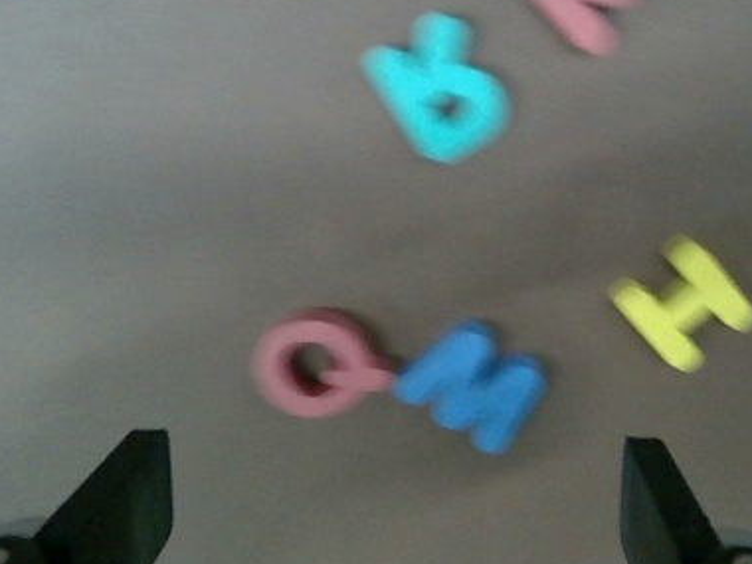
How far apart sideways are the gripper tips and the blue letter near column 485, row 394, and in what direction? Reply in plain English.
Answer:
In the left-right direction, the blue letter near column 485, row 394 is displaced from the claw by 2.2 centimetres to the right.
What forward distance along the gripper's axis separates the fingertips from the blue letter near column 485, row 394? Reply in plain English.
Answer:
The approach-axis offset between the TCP and the blue letter near column 485, row 394 is 6.8 centimetres.
